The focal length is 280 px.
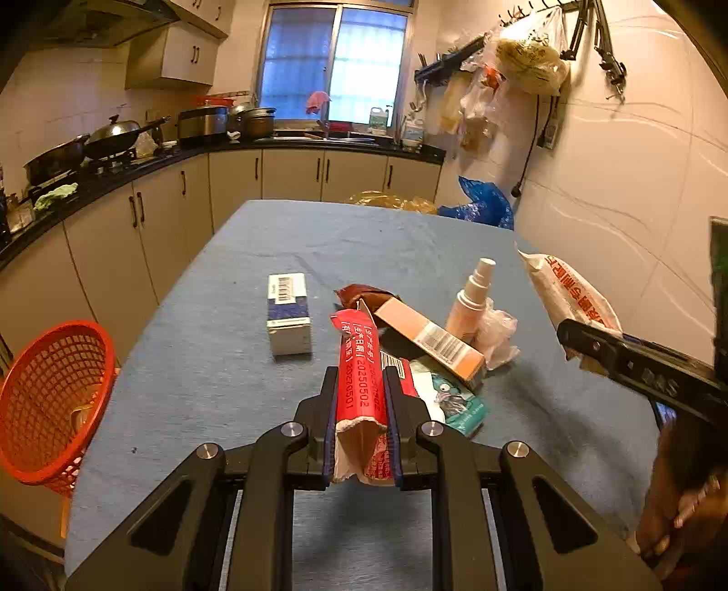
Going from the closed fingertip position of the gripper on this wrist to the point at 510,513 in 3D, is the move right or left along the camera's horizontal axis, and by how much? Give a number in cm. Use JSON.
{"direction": "right", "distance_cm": 3.8}

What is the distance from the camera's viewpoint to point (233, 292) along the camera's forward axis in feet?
0.955

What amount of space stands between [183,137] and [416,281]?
1.732m

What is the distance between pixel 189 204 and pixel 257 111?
2.730 feet

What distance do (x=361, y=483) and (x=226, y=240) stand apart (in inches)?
15.17

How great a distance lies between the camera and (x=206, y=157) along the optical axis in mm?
1309

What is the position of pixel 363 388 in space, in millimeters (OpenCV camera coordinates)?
(1, 32, 99)

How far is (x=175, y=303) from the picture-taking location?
0.260m

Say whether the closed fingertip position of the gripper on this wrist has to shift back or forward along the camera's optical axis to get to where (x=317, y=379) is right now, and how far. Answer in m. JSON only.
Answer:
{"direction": "forward", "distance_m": 0.085}

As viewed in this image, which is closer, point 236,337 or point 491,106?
point 236,337

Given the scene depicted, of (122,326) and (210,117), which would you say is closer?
(122,326)

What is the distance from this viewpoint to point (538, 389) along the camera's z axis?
0.750ft

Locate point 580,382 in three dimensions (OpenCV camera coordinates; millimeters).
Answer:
(252, 92, 239)

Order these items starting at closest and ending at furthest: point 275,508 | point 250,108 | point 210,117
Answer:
point 275,508 < point 210,117 < point 250,108

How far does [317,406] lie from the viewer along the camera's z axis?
0.092 meters

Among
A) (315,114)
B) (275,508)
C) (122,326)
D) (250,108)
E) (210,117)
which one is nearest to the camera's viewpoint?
(275,508)

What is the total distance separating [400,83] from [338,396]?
2.332 meters

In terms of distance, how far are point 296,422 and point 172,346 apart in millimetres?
202

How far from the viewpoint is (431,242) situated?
19.22 inches

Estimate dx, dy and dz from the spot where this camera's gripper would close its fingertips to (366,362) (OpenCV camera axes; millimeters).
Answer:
(2, -10, -20)

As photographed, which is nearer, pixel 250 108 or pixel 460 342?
pixel 460 342

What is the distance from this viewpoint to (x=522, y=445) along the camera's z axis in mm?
64

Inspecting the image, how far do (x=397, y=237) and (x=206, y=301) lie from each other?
0.335 meters

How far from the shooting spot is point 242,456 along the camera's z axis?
69 mm

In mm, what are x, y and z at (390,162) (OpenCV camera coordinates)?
(165, -821, 1488)

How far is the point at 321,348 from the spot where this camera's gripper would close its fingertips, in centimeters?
12.0

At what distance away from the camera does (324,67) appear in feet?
5.225
